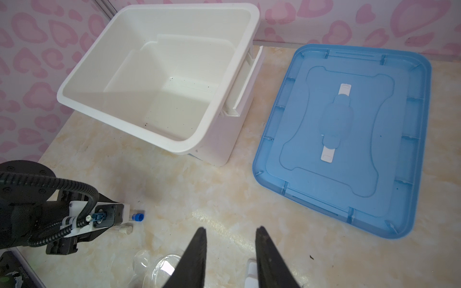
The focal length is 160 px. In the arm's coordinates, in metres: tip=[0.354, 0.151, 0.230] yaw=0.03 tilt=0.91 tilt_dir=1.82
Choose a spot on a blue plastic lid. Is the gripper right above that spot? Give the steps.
Blue plastic lid: pixel (340, 154)
Going straight down, the gripper lands at: (260, 225)
Error right in the picture ≈ 0.151 m
Error up in the picture ≈ 0.109 m
Picture right, in the arm's axes = (cos(yaw), sin(yaw)) = (cos(0.03), sin(0.03)) = (1.000, 0.030)
Picture up, in the arm's axes = (-sin(yaw), cos(yaw)) = (-0.030, 1.000)
Move = error right · picture right + error up · picture up = 0.151 · (1.000, 0.030) + 0.109 · (-0.030, 1.000) = (0.148, 0.114) m
Target = tip + move = (0.354, 0.151) + (0.148, 0.114) = (0.502, 0.265) m
Distance to move = √(0.148² + 0.114²) = 0.187 m
Lined up (within 0.02 m)? 0.187 ≥ 0.02, so no
